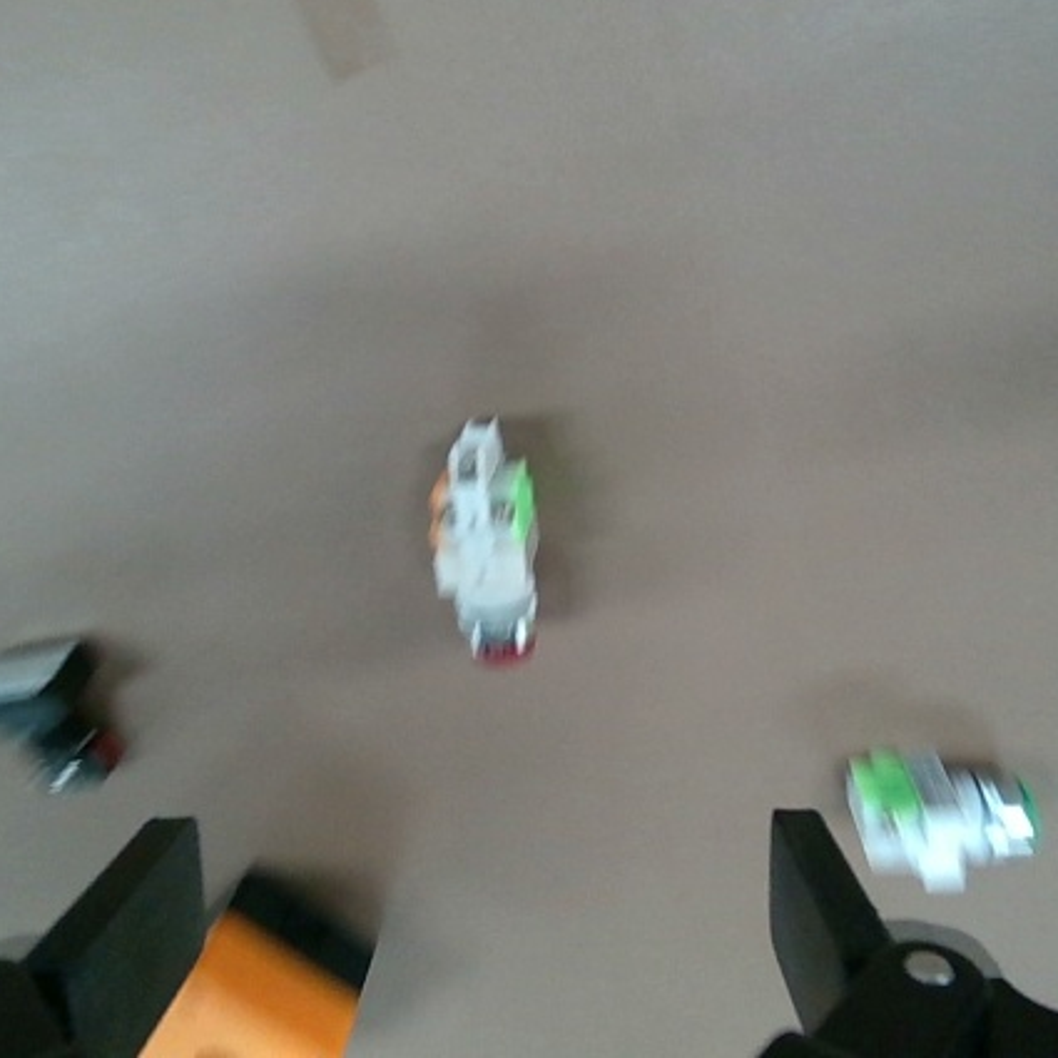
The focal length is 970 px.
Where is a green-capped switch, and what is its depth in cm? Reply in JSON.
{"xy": [944, 815], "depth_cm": 34.2}
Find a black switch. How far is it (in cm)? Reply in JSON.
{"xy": [28, 695], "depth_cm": 36.1}
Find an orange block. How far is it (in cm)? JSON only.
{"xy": [257, 984], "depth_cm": 38.2}
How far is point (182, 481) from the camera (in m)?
0.359
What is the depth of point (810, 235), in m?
0.307
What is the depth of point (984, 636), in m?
0.352
